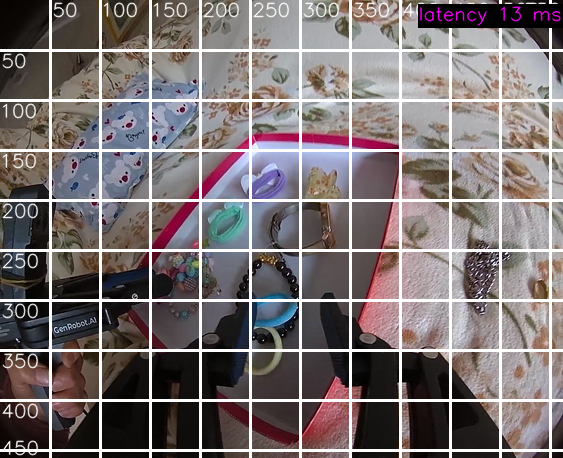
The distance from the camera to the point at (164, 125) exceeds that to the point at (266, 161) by 21.1 cm.
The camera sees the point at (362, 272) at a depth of 15.6 cm.
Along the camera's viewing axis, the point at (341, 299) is 14.9 cm out.
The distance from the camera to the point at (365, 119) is 32.5 cm.
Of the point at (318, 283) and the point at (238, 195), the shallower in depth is the point at (318, 283).
